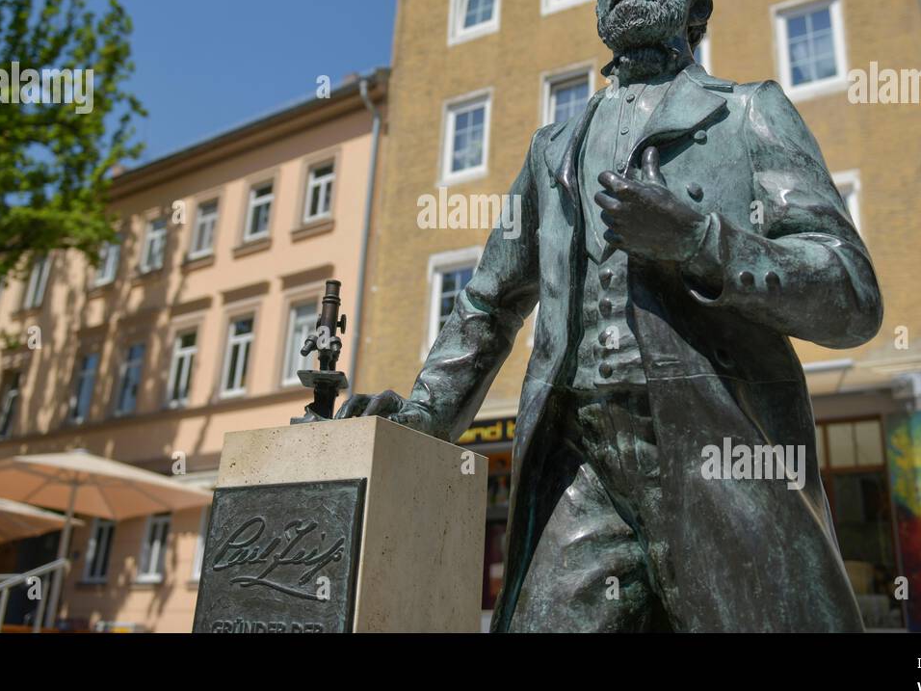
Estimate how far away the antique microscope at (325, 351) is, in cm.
253.3
